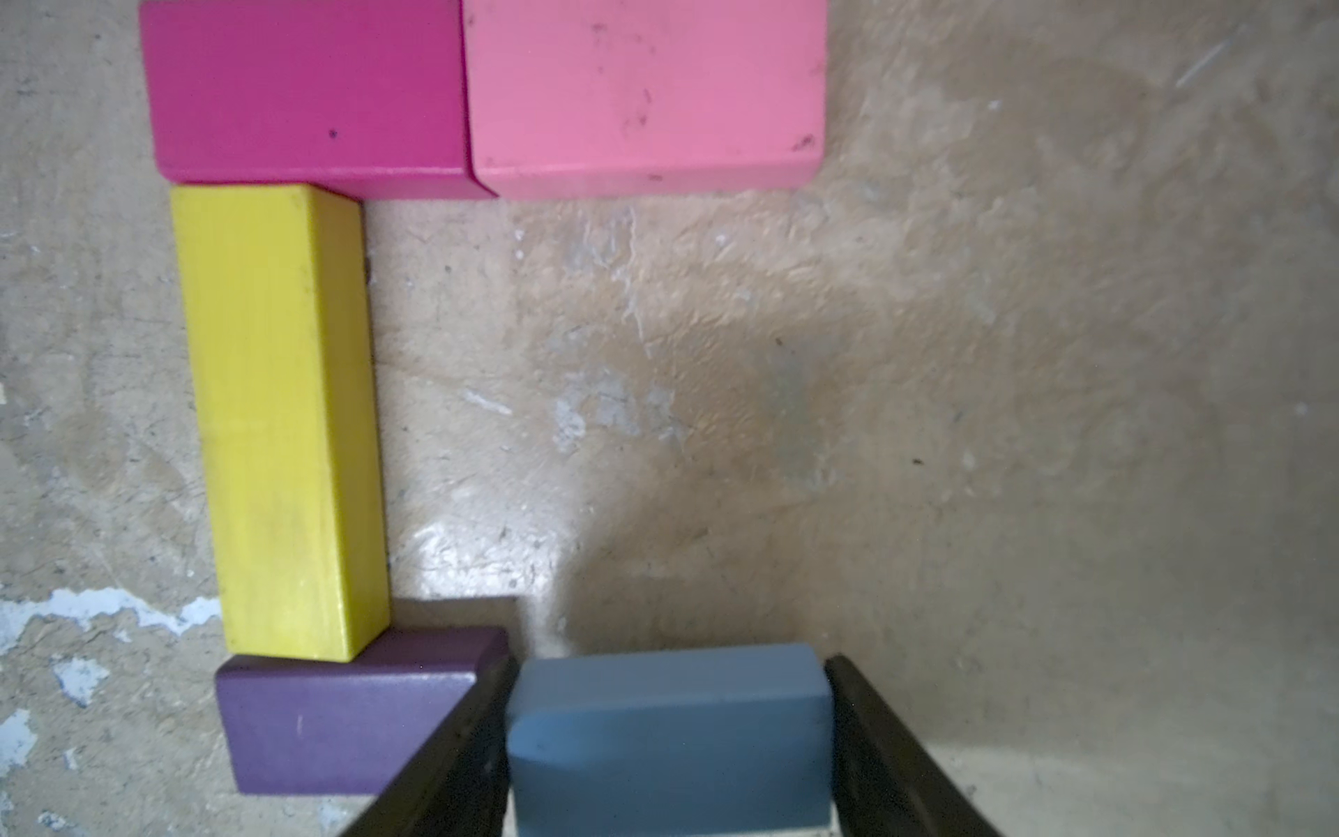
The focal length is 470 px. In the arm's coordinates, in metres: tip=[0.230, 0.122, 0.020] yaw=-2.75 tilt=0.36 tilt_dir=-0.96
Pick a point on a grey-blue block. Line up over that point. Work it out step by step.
Grey-blue block: pixel (667, 731)
Going straight down, the gripper lands at: (668, 685)
Gap right in the image ≈ 0.001 m
Gap up in the image ≈ 0.003 m
Image right, in the arm's axes = (cos(yaw), sin(yaw)) = (cos(-2.75), sin(-2.75)) = (-0.924, -0.382)
Image up, in the arm's axes = (-sin(yaw), cos(yaw)) = (0.382, -0.924)
Move = gap right × image right + gap up × image up = 0.001 × (-0.924, -0.382) + 0.003 × (0.382, -0.924) = (0.000, -0.003) m
Target = tip + move = (0.230, 0.122) + (0.000, -0.003) = (0.230, 0.119) m
Distance to move = √(0.000² + (-0.003)²) = 0.003 m
Lined up to begin with (within 0.02 m)? 0.003 < 0.02, so yes
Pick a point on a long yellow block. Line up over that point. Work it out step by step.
Long yellow block: pixel (283, 420)
Going straight down, the gripper lands at: (668, 685)
Gap right in the image ≈ -0.076 m
Gap up in the image ≈ 0.050 m
Image right, in the arm's axes = (cos(yaw), sin(yaw)) = (cos(-2.75), sin(-2.75)) = (-0.924, -0.382)
Image up, in the arm's axes = (-sin(yaw), cos(yaw)) = (0.382, -0.924)
Move = gap right × image right + gap up × image up = -0.076 × (-0.924, -0.382) + 0.050 × (0.382, -0.924) = (0.089, -0.017) m
Target = tip + move = (0.230, 0.122) + (0.089, -0.017) = (0.319, 0.105) m
Distance to move = √(0.089² + (-0.017)²) = 0.091 m
Lined up to begin with (within 0.02 m)? 0.091 ≥ 0.02, so no
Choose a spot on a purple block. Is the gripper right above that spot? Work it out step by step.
Purple block: pixel (340, 717)
Going straight down, the gripper lands at: (668, 685)
Gap right in the image ≈ -0.070 m
Gap up in the image ≈ -0.010 m
Image right, in the arm's axes = (cos(yaw), sin(yaw)) = (cos(-2.75), sin(-2.75)) = (-0.924, -0.382)
Image up, in the arm's axes = (-sin(yaw), cos(yaw)) = (0.382, -0.924)
Move = gap right × image right + gap up × image up = -0.070 × (-0.924, -0.382) + (-0.010) × (0.382, -0.924) = (0.061, 0.036) m
Target = tip + move = (0.230, 0.122) + (0.061, 0.036) = (0.291, 0.158) m
Distance to move = √(0.061² + 0.036²) = 0.071 m
Lined up (within 0.02 m)? 0.071 ≥ 0.02, so no
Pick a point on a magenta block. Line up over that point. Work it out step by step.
Magenta block: pixel (304, 95)
Going straight down, the gripper lands at: (668, 685)
Gap right in the image ≈ -0.063 m
Gap up in the image ≈ 0.104 m
Image right, in the arm's axes = (cos(yaw), sin(yaw)) = (cos(-2.75), sin(-2.75)) = (-0.924, -0.382)
Image up, in the arm's axes = (-sin(yaw), cos(yaw)) = (0.382, -0.924)
Move = gap right × image right + gap up × image up = -0.063 × (-0.924, -0.382) + 0.104 × (0.382, -0.924) = (0.098, -0.072) m
Target = tip + move = (0.230, 0.122) + (0.098, -0.072) = (0.328, 0.050) m
Distance to move = √(0.098² + (-0.072)²) = 0.122 m
Lined up to begin with (within 0.02 m)? 0.122 ≥ 0.02, so no
